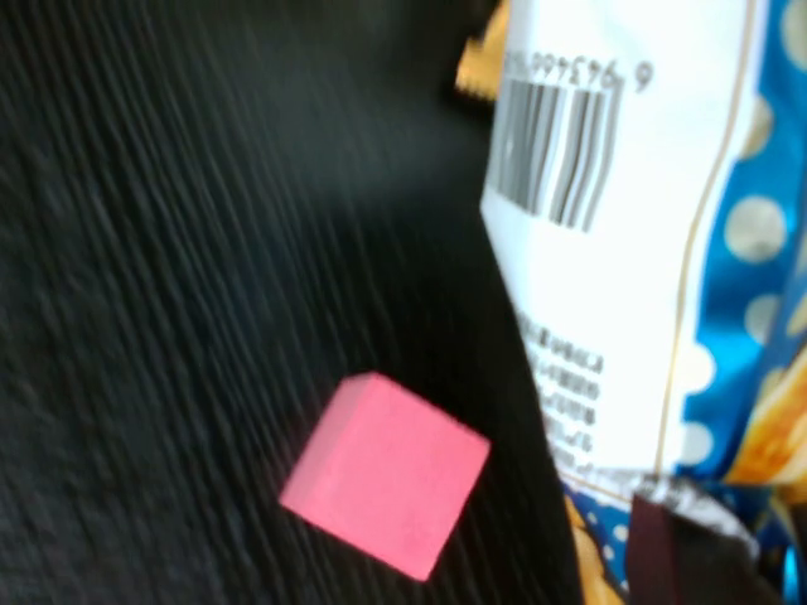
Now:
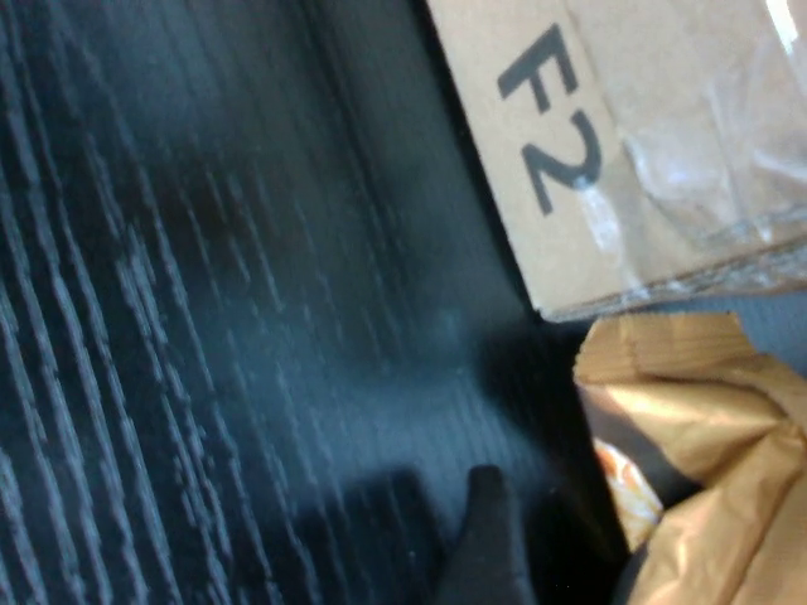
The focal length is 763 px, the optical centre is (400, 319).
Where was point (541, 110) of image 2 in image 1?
out of view
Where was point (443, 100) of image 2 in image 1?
out of view
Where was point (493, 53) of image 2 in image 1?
out of view
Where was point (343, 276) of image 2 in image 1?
out of view
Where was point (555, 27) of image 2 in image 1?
out of view
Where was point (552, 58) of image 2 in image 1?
out of view
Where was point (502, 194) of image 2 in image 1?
out of view
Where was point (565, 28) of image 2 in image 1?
out of view
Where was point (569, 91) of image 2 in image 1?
out of view
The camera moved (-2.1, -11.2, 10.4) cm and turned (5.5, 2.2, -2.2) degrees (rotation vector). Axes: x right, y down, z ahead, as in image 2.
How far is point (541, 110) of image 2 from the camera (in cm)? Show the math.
In image 1: out of view, so can't triangulate
Depth ≈ 12.6 cm
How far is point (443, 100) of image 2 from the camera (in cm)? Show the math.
In image 1: out of view, so can't triangulate
Depth ≈ 14.7 cm
